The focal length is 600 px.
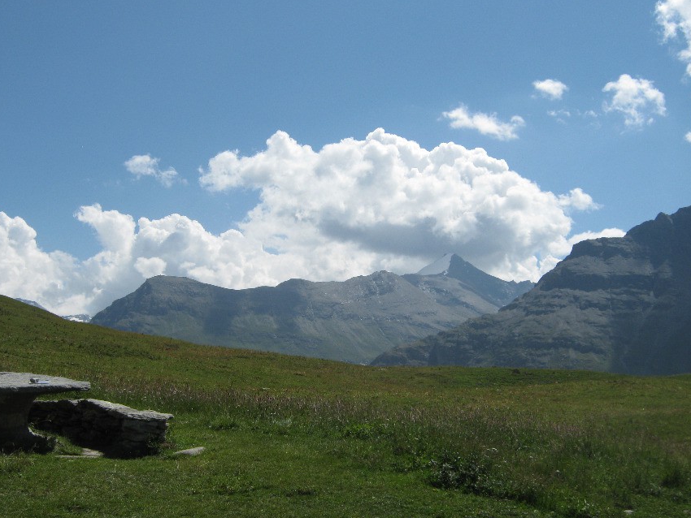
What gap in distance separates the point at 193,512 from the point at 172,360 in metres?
39.8

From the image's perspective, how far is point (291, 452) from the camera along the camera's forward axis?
1780 centimetres

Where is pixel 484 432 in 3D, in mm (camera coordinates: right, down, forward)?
(4813, 6028, 21092)

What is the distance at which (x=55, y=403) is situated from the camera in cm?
2046

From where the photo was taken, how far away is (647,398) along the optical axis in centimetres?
4650

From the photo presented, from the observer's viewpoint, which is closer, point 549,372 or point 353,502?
point 353,502

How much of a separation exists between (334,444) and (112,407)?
7.32 m

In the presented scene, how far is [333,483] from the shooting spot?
1467cm

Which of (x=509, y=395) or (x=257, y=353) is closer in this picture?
(x=509, y=395)

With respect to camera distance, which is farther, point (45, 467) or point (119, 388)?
point (119, 388)

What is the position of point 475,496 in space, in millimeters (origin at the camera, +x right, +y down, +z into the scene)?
(3033, 5557, 14171)

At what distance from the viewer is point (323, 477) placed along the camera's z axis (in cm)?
1507

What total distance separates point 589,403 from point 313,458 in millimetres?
31834

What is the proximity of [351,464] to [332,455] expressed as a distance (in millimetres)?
1103

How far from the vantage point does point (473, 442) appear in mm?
17990

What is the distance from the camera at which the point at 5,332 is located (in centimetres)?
5135

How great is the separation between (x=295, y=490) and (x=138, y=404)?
43.8ft

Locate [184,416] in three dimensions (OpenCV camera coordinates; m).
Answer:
(-6.37, 6.25, 23.49)

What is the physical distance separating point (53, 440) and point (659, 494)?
17532 millimetres

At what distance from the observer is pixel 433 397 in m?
43.6

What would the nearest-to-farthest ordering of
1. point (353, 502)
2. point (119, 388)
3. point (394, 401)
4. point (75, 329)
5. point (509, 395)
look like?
point (353, 502), point (119, 388), point (394, 401), point (509, 395), point (75, 329)

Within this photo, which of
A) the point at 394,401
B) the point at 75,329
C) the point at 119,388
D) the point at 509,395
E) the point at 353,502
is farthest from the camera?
the point at 75,329

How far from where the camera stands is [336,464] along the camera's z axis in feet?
54.5
